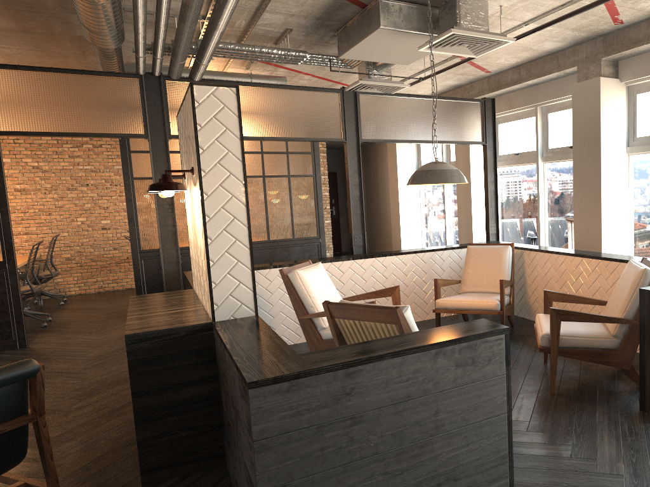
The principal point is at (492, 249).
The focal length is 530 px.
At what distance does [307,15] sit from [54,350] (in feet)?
14.2

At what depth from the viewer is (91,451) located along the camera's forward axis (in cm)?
321

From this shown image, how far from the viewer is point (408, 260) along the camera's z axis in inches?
237

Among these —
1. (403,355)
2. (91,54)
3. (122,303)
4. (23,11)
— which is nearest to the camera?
(403,355)

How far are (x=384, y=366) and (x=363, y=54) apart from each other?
3.88 m

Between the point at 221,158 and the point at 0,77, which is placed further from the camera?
the point at 0,77

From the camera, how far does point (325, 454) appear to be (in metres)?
2.12

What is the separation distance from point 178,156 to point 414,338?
5.31 meters

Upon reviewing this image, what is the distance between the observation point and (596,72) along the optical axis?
5.84m

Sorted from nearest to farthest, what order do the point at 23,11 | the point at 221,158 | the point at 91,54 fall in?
the point at 221,158, the point at 23,11, the point at 91,54

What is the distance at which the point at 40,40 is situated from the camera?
203 inches

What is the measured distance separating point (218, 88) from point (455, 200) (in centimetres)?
683

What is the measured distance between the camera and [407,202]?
10.6 metres

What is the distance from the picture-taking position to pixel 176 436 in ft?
9.39

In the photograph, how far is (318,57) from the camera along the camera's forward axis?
5350 millimetres

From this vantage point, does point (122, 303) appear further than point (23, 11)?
Yes

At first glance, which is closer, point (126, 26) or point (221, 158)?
point (221, 158)

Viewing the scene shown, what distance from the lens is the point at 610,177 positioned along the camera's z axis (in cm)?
593

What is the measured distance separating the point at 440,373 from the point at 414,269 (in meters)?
3.75

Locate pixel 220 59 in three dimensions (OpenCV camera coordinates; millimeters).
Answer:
(-3156, -2190, 6116)

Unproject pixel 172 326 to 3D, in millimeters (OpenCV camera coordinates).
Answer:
(-1713, 419, 2834)

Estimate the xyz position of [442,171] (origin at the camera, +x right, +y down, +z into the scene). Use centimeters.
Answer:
(-40, -61, 414)

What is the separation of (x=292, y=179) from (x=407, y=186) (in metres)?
3.75
